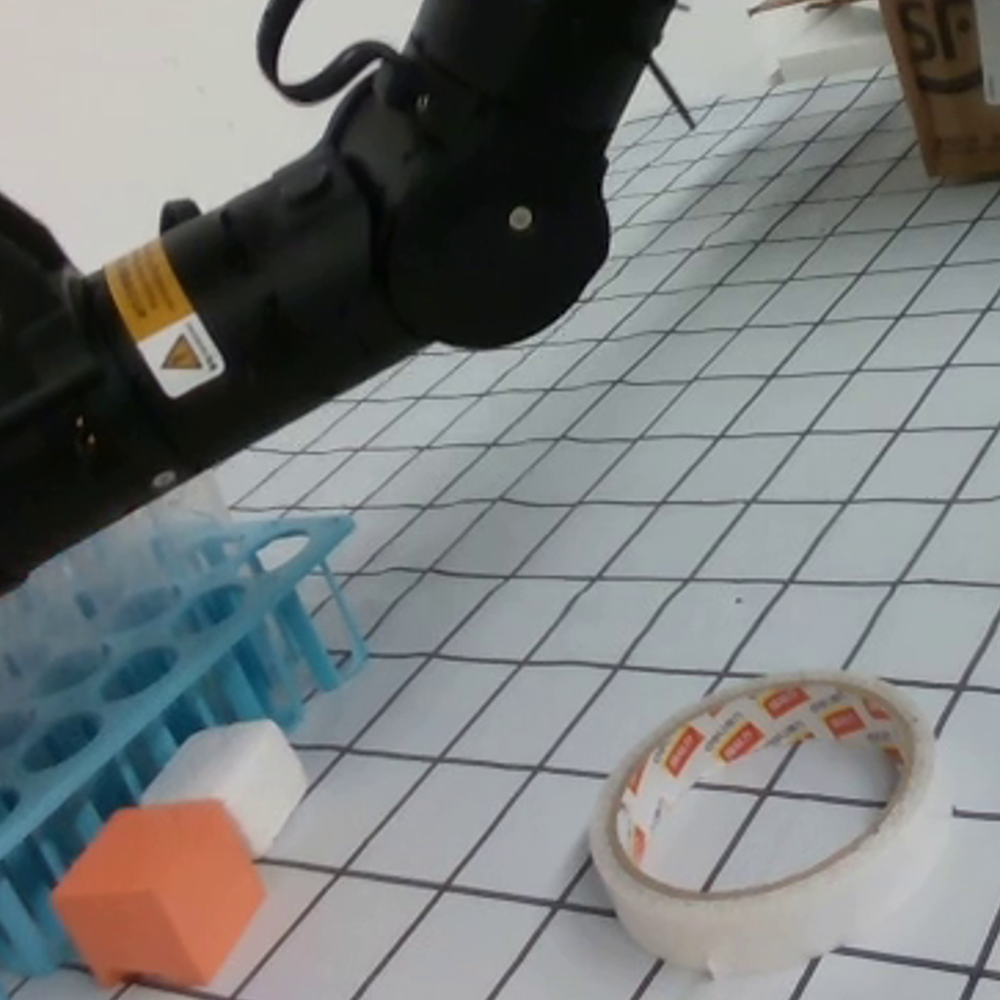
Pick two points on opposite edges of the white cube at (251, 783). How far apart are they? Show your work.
True span ≈ 3.8 cm
Opposite edges: (181, 749), (295, 804)
Span in the image = √((295 - 181)² + (804 - 749)²) = 127 px
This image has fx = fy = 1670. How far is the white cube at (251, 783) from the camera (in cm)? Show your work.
Depth = focal length × true span / span in the image = 1670 × 3.8 / 127 = 50.0 cm
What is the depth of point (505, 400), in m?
0.781
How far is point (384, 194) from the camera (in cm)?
44.1
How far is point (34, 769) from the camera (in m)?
0.504
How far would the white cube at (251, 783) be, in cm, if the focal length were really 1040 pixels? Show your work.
Depth = focal length × true span / span in the image = 1040 × 3.8 / 127 = 31.1 cm
